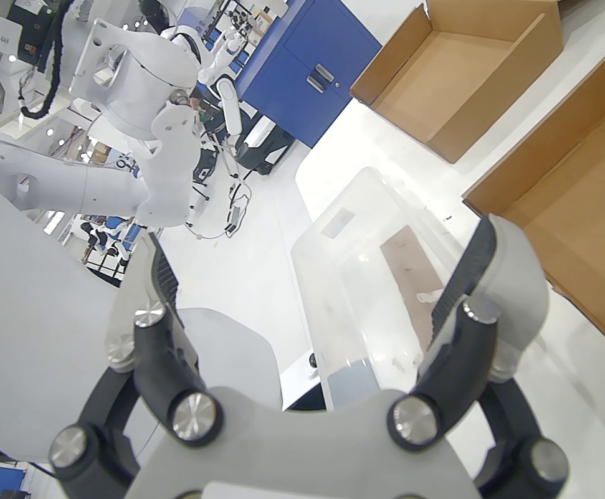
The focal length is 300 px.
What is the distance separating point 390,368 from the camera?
40.1 cm

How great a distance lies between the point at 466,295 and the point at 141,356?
0.281 feet

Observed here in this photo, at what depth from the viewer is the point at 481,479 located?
6.9cm

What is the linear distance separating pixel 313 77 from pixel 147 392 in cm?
147.7

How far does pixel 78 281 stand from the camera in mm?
373

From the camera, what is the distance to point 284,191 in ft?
8.152

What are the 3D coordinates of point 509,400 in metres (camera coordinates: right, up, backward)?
(0.052, -0.038, -0.077)

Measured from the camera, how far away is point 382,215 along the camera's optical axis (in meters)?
0.504

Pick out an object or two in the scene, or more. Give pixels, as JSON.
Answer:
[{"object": "clear bin", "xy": [342, 225]}]

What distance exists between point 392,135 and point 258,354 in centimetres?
46.8

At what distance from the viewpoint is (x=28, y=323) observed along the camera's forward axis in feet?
1.014

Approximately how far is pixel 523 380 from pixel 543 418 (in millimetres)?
34

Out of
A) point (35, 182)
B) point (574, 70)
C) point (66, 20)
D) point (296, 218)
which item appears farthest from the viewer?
point (296, 218)

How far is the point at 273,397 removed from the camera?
0.494m

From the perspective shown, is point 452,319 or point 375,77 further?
point 375,77

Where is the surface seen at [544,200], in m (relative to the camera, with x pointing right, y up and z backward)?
(0.269, 0.054, -0.319)

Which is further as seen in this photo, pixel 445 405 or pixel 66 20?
pixel 66 20

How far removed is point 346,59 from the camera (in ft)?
4.268
